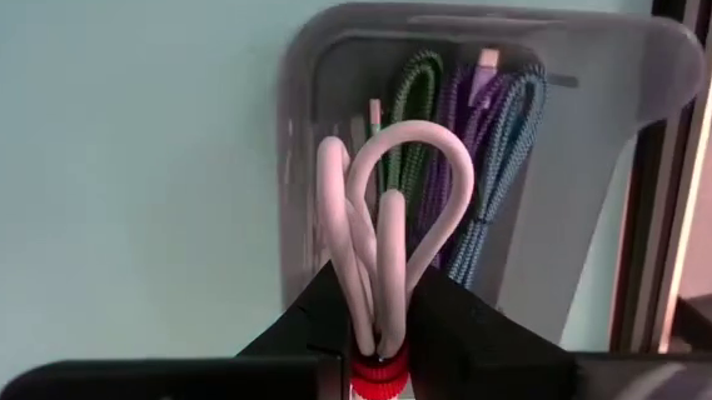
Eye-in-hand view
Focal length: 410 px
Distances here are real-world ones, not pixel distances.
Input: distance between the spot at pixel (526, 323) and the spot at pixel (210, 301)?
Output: 20.4 centimetres
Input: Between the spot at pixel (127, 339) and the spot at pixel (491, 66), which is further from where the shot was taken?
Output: The spot at pixel (127, 339)
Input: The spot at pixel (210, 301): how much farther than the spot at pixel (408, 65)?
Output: 4.2 centimetres
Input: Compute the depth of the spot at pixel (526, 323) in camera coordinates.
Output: 26.9 centimetres
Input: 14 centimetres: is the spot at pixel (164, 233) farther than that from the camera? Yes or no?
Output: Yes
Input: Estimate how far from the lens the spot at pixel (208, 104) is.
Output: 19.9 centimetres
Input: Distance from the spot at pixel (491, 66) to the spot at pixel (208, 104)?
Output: 14.2 centimetres
